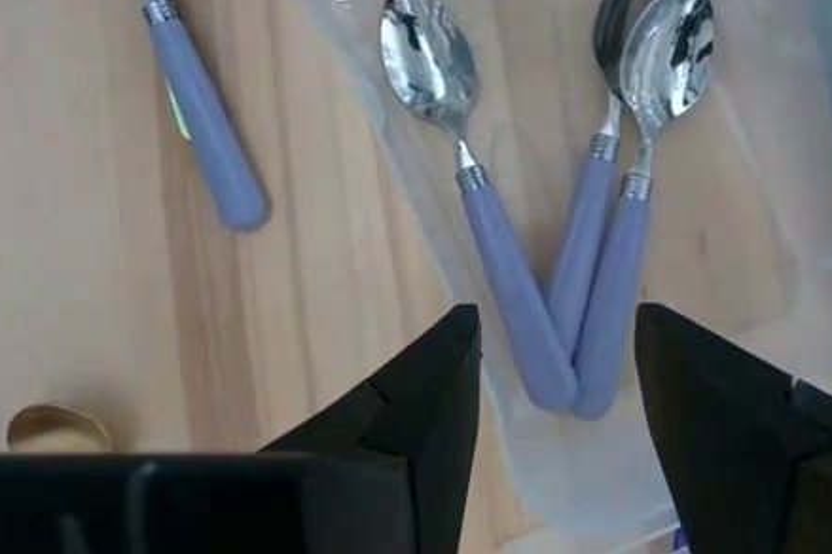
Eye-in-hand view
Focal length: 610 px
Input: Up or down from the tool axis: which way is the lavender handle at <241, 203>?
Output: down
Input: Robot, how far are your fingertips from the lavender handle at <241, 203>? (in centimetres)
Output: ~17.6 centimetres
